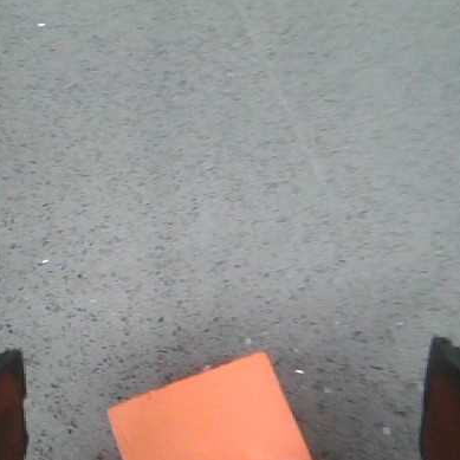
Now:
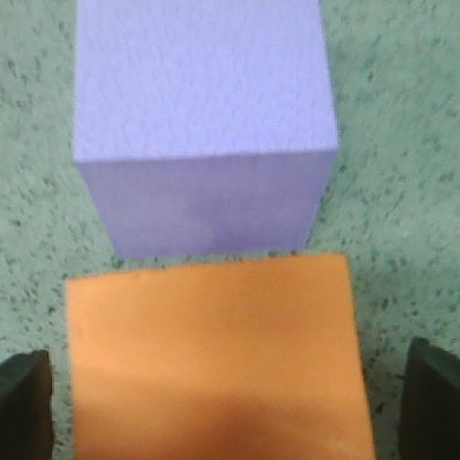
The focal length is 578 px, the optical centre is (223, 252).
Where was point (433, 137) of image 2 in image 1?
[8, 321]
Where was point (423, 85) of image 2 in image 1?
[2, 280]
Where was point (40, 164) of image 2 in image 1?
out of view
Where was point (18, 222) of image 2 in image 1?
out of view
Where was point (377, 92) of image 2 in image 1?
out of view
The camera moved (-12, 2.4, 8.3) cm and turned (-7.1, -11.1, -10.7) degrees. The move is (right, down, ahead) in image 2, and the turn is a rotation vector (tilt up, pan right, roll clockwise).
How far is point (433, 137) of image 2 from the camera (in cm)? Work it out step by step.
Same point in image 1: (8, 321)
Lens distortion: small
With the camera's turn undone = (8, 321) rotated by (7.1, 11.1, 10.7) degrees = (126, 219)
Parallax in x = 126 − 433 = -307 px
Pixels from centre = 126 − 223 = -97 px
Depth = (focal length × move right − pixels from centre × move ahead) ÷ parallax = (578 × (-12) − (-97) × 8.3) ÷ (-307) = (-6936 − (-805.1)) ÷ (-307) = -6130.9 ÷ (-307) = 20.0 cm
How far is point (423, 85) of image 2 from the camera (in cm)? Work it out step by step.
Same point in image 1: (2, 280)
Lens distortion: small
With the camera's turn undone = (2, 280) rotated by (7.1, 11.1, 10.7) degrees = (127, 179)
Parallax in x = 127 − 423 = -296 px
Pixels from centre = 127 − 223 = -96 px
Depth = (focal length × move right − pixels from centre × move ahead) ÷ parallax = (578 × (-12) − (-96) × 8.3) ÷ (-296) = (-6936 − (-796.8)) ÷ (-296) = -6139.2 ÷ (-296) = 20.7 cm
